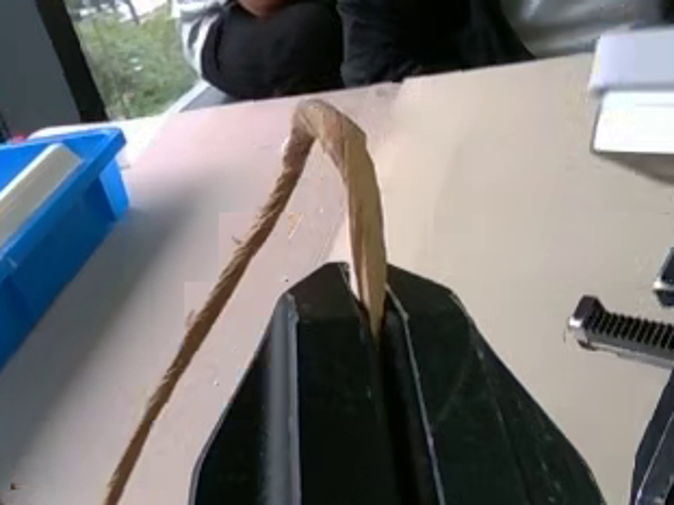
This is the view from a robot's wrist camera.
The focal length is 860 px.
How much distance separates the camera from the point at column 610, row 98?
18.7 cm
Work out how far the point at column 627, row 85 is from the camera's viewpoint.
18.3 cm
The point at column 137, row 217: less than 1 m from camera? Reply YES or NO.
YES
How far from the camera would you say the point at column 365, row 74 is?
93.8 cm
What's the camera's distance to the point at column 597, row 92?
19.0 cm
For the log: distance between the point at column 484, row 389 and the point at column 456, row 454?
0.8 cm
